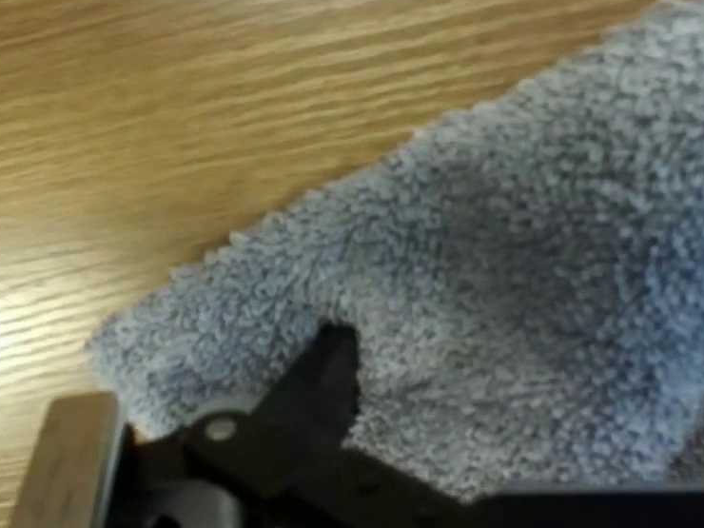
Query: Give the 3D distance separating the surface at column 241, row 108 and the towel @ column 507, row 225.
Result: 6.1 centimeters
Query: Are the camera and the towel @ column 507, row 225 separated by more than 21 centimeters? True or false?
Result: False
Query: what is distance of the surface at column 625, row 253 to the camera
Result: 13.4 centimeters
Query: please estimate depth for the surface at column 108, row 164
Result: 15.9 centimeters
